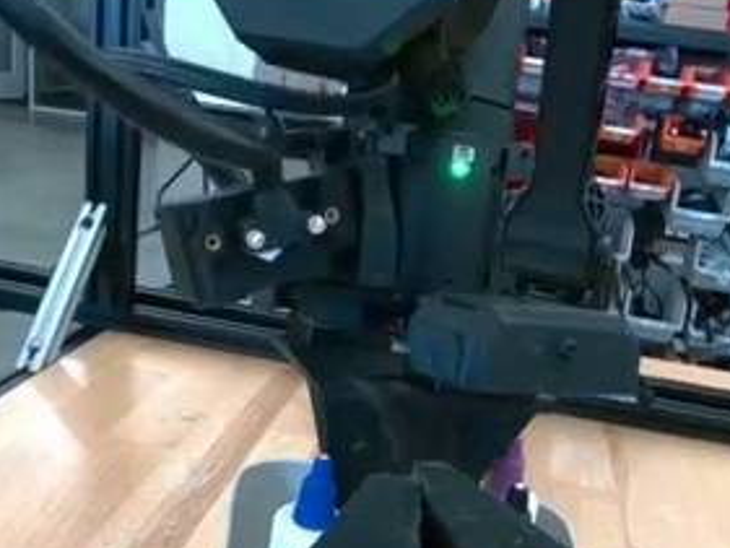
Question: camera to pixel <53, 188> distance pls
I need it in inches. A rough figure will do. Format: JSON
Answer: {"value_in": 152}

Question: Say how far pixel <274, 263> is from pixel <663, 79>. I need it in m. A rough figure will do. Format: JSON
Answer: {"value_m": 2.04}

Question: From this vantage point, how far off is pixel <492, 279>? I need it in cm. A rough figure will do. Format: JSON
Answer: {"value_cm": 29}

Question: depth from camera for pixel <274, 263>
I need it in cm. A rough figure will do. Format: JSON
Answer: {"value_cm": 25}

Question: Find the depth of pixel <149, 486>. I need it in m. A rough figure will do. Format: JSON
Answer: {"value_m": 0.48}

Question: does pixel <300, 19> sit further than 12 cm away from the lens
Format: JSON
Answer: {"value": true}

